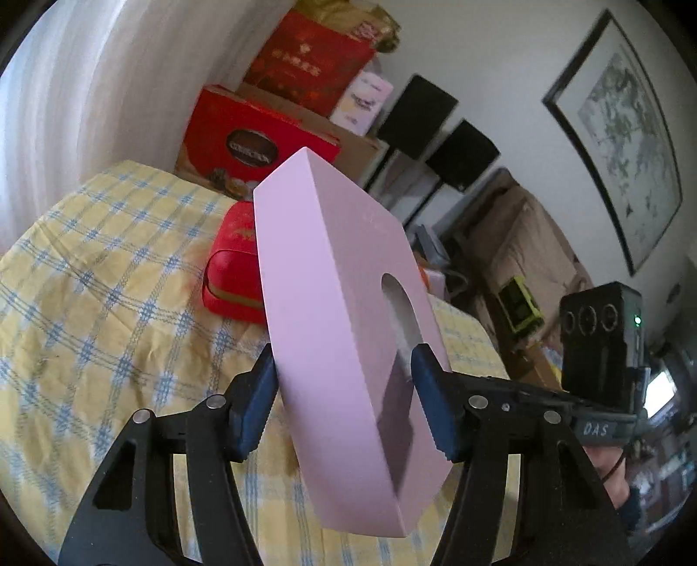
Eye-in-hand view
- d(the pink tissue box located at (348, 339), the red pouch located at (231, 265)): 93 millimeters.
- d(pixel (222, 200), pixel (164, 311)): 161 millimeters.
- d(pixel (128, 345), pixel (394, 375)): 154 millimeters.
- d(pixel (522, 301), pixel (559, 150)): 898 millimeters.
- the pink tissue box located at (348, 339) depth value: 91 millimeters.
